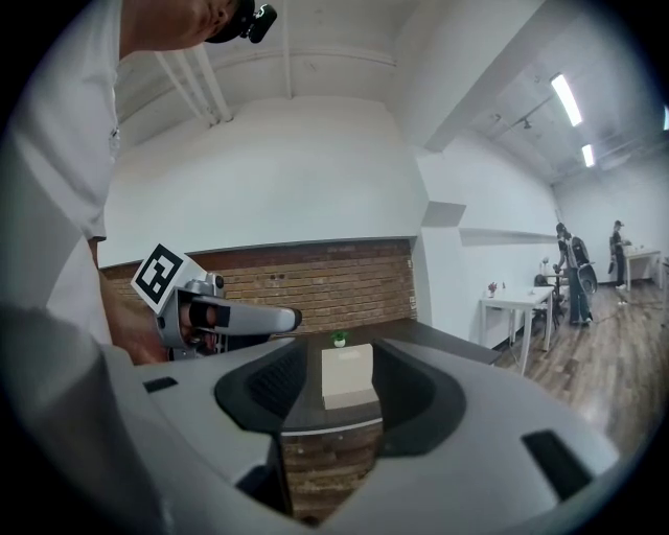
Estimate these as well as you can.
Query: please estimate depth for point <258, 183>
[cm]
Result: about 102.9 cm
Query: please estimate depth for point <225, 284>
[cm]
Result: about 105.0 cm
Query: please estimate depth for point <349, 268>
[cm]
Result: about 118.9 cm
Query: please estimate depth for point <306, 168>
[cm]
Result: about 108.8 cm
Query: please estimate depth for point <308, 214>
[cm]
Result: about 105.3 cm
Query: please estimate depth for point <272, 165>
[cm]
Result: about 105.7 cm
